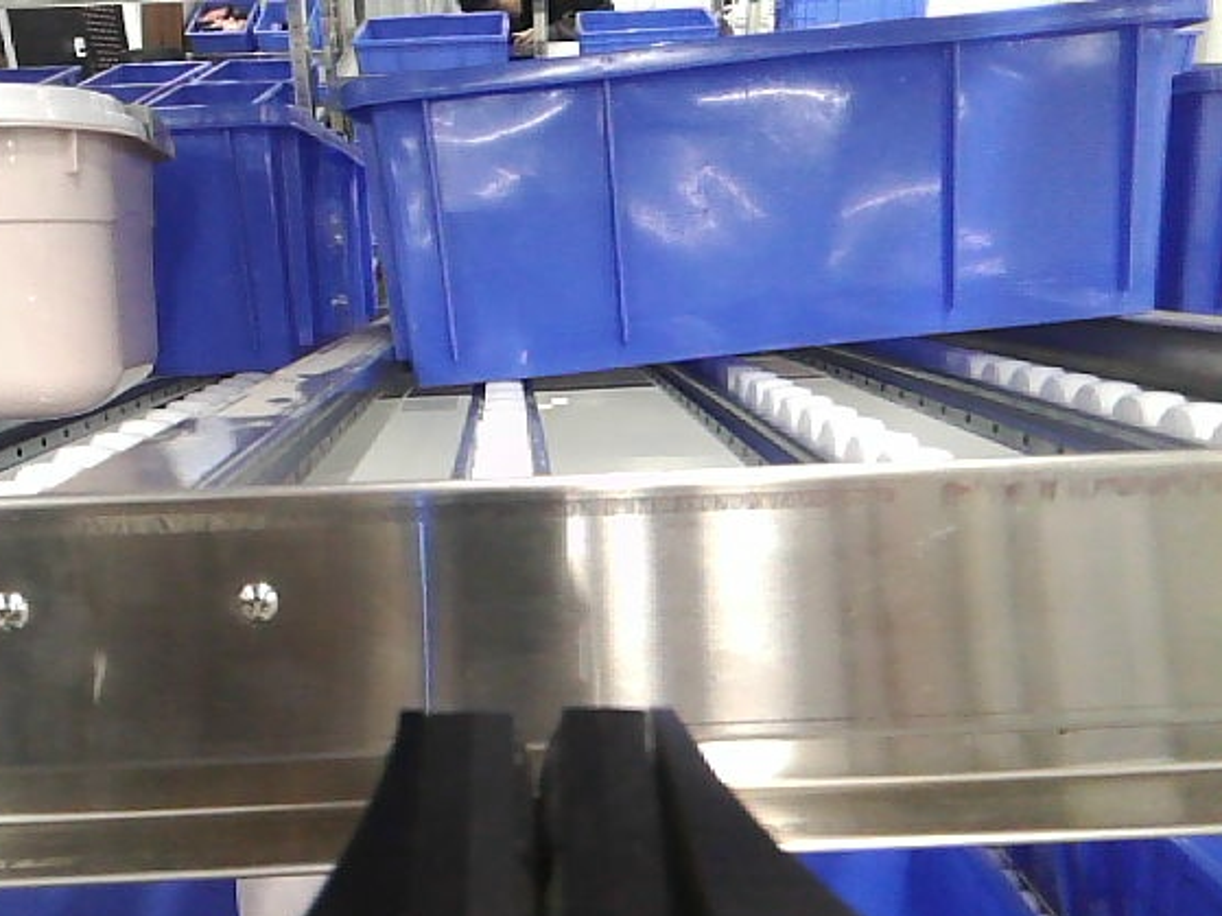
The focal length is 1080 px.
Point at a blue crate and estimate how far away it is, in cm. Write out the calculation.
Position in the image: (884, 180)
Opposite edges: (378, 234), (1161, 151)
Span in the image = √((1161 - 378)² + (234 - 151)²) = 787 px
Real span ≈ 42.7 cm
Distance from the camera = focal length × real span / span in the image = 1080 × 42.7 / 787 = 58.6 cm
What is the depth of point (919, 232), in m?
0.60
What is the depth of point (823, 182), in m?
0.60
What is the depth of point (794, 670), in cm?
21.4
